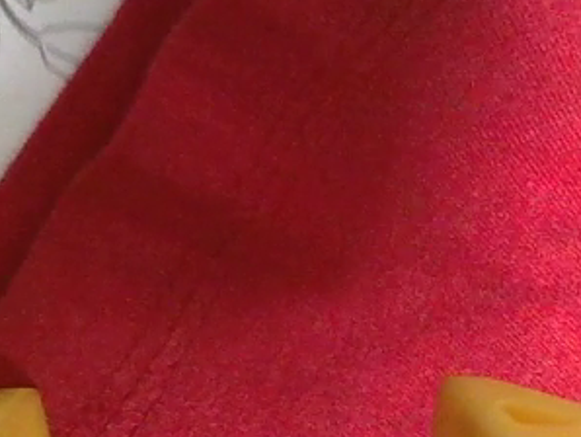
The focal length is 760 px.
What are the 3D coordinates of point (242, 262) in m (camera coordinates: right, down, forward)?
(-0.007, 0.006, 0.103)

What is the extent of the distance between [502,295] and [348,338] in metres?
0.03

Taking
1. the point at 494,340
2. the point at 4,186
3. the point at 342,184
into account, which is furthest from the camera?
the point at 494,340

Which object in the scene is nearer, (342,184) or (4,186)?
(4,186)

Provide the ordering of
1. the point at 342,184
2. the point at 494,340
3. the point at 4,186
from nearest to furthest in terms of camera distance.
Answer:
the point at 4,186
the point at 342,184
the point at 494,340

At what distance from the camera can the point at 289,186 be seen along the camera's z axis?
0.10 m

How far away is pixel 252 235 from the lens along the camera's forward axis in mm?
102

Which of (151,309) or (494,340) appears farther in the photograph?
(494,340)

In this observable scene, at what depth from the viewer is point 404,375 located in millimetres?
122

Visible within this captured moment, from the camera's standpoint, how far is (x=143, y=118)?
0.303 feet

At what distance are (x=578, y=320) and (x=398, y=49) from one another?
62 millimetres

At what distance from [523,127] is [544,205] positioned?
0.047 feet

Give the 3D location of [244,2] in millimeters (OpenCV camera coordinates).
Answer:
(-6, -27, 95)

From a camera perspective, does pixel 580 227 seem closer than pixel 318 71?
No

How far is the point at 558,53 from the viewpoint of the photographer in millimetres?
119

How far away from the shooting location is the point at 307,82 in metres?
0.10

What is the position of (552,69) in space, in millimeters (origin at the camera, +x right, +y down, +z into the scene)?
(40, -23, 119)

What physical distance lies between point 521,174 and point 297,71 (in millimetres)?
44

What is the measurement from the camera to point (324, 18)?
10.0 cm

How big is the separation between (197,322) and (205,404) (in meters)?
0.01

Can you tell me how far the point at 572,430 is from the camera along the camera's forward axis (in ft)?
0.26

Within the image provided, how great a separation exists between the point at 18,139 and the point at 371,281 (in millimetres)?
55

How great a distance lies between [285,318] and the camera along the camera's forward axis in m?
0.11
